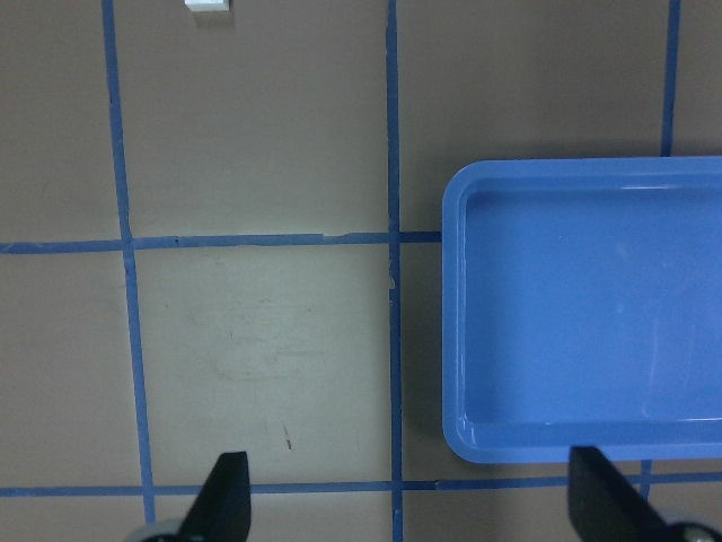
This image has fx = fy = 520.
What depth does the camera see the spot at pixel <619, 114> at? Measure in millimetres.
414 mm.
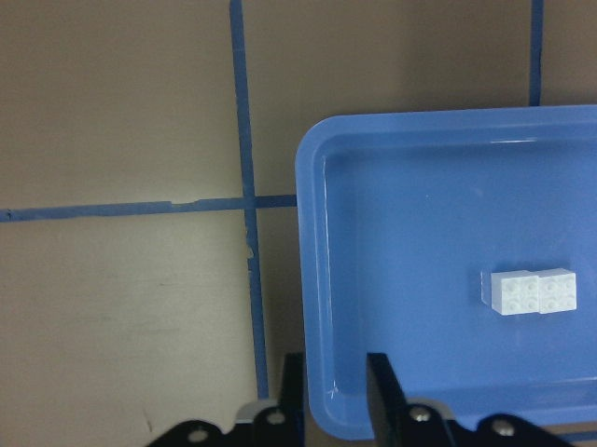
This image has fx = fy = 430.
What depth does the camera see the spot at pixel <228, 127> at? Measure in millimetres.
387 mm.
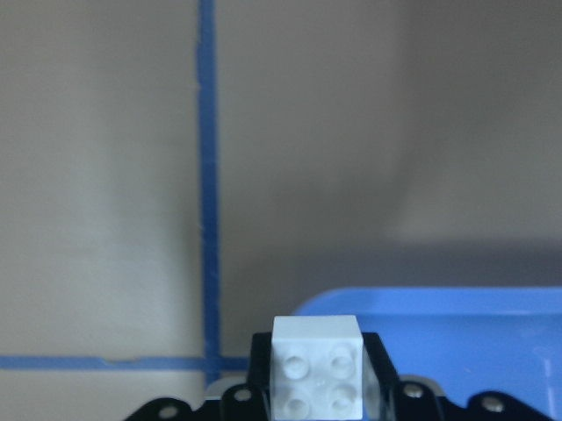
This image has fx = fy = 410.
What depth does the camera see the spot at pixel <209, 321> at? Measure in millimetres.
236 mm.
